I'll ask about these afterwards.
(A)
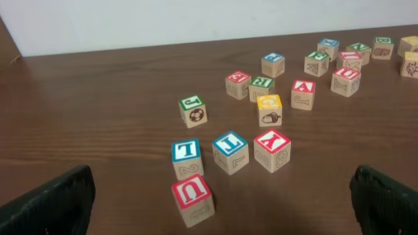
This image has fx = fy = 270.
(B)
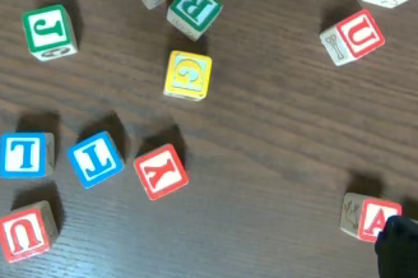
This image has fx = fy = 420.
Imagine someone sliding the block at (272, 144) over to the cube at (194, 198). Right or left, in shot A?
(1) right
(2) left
2
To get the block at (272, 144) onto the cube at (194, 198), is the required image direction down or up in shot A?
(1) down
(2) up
1
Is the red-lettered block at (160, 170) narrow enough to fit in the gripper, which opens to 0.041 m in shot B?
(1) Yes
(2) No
1
